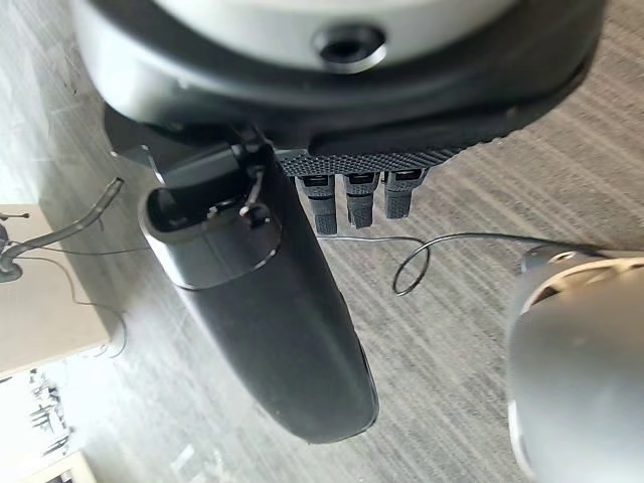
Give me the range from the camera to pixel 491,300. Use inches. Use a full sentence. The camera sees pixel 491,300 at a depth of 21.6 inches.
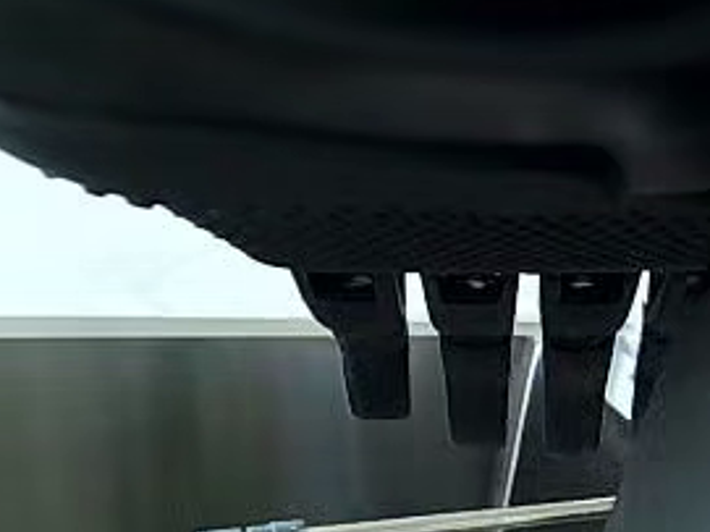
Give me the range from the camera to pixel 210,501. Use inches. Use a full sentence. The camera sees pixel 210,501 at a depth of 15.7 inches.
